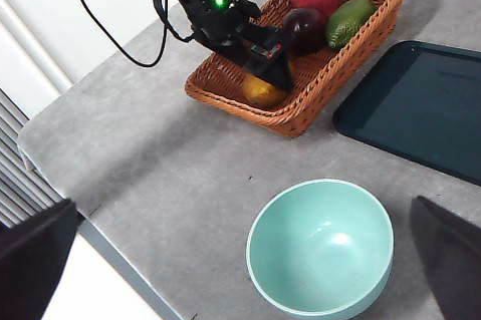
The axial distance from the jaws to the flat dark tray at (x=456, y=113) is 0.327 meters.
To bring the tool in line with the flat dark tray at (x=456, y=113), nudge it right.
